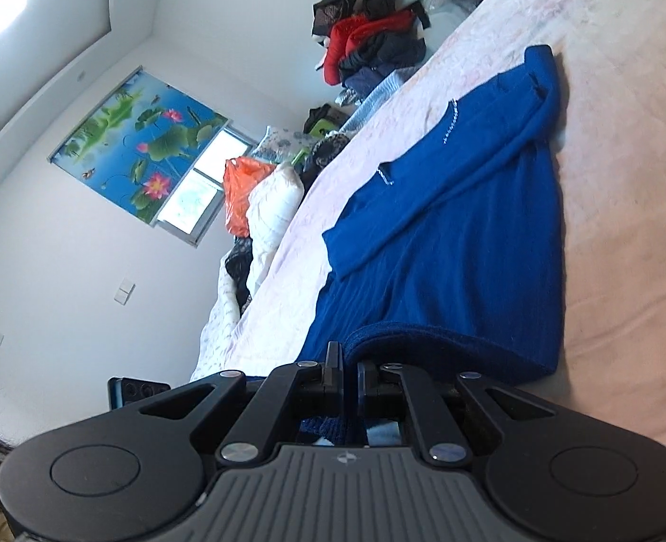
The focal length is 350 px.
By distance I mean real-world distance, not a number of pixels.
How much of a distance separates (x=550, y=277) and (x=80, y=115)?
10.992ft

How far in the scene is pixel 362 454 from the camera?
57mm

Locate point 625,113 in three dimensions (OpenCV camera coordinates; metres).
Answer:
(0.223, -0.120, 0.181)

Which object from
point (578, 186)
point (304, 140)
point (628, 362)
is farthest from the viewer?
point (304, 140)

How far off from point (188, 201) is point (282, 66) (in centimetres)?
142.1

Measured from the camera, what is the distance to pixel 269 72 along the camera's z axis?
2.80 metres

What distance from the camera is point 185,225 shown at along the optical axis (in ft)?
8.30

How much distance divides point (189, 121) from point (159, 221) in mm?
958

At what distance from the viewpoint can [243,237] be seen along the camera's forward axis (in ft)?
5.01

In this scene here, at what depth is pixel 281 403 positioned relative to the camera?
2.87 inches

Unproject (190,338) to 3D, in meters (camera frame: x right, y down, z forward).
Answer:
(-1.015, 0.477, 2.344)

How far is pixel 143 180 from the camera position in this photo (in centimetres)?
242.6

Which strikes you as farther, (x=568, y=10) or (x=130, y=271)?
(x=130, y=271)

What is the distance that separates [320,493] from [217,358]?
1242mm

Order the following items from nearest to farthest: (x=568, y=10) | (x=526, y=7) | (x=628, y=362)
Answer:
1. (x=628, y=362)
2. (x=568, y=10)
3. (x=526, y=7)

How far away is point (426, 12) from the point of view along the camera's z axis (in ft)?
5.19

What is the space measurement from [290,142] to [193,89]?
1.18 m

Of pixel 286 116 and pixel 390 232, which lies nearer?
pixel 390 232

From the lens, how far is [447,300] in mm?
283

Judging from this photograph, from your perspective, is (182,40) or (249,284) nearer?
(249,284)

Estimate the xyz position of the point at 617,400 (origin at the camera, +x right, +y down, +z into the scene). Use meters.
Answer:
(0.138, 0.064, 0.122)

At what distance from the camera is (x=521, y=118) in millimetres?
284

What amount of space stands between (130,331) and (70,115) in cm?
193.4
